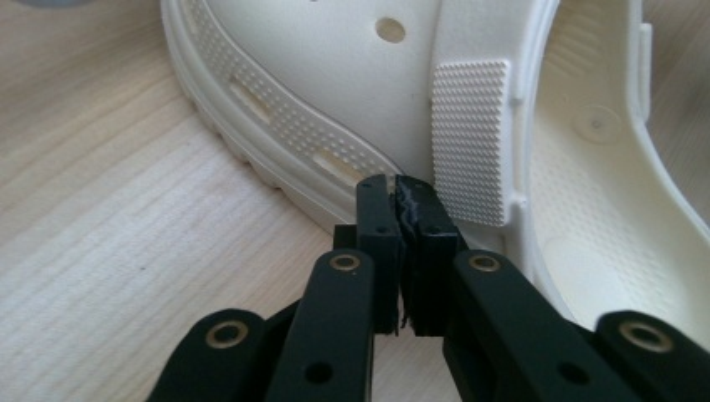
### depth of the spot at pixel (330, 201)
4.8 inches

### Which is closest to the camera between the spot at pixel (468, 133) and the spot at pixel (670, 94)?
The spot at pixel (468, 133)

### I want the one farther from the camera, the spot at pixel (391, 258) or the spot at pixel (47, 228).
The spot at pixel (47, 228)

